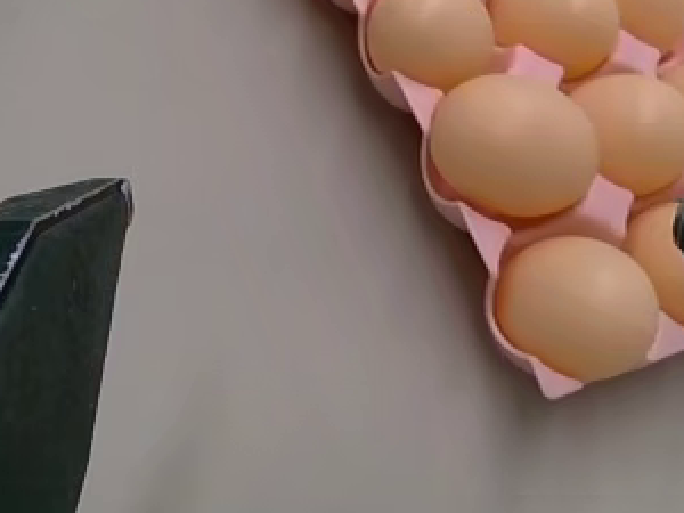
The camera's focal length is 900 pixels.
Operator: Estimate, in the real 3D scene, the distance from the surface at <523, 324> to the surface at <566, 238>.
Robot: Roughly 2.8 cm
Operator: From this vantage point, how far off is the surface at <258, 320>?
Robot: Roughly 24.4 cm
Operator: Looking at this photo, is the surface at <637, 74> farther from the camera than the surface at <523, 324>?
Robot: Yes
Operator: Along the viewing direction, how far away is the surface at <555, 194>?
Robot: Roughly 24.9 cm
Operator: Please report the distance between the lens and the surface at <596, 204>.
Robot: Roughly 26.2 cm
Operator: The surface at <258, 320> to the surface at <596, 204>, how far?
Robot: Roughly 10.3 cm
